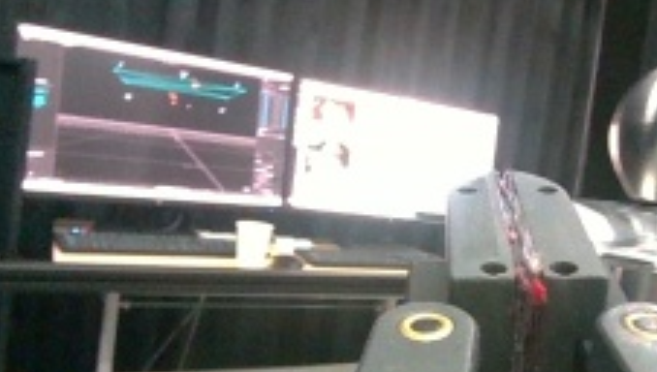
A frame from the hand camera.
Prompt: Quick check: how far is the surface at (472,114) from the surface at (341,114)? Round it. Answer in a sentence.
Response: They're about 42cm apart.

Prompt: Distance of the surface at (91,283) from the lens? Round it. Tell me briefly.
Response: 103cm or so.

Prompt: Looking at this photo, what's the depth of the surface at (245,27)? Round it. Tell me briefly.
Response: Roughly 201cm.

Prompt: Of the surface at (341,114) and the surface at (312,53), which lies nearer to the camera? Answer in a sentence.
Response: The surface at (341,114) is closest.

